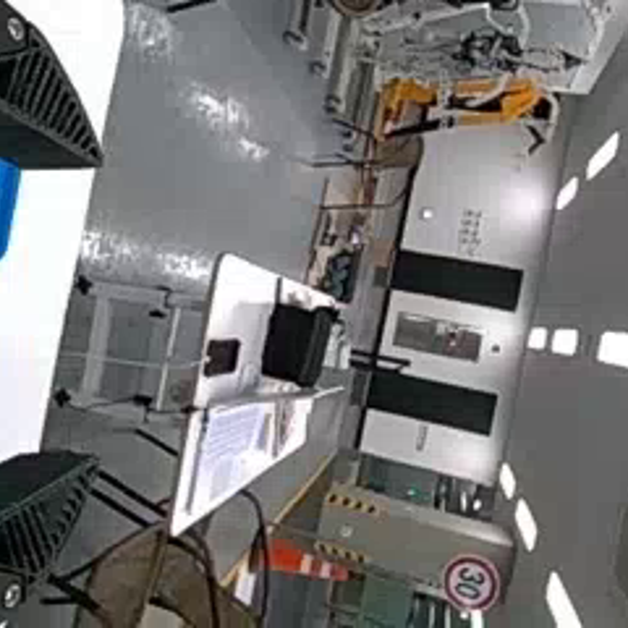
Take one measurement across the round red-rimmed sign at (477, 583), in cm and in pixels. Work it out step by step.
True size ~ 41.2 cm
Edges: (446, 583), (498, 583)
Size in pixels = 498 - 446 = 52 px
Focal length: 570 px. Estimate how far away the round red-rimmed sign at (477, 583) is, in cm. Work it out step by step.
Distance = focal length * true size / size in pixels = 570 * 41.2 / 52 = 451.6 cm
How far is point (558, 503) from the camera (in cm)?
563.3
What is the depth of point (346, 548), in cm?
747.9
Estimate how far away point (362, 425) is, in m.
9.122
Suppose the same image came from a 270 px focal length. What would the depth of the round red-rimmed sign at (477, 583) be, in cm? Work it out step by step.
Distance = focal length * true size / size in pixels = 270 * 41.2 / 52 = 213.9 cm
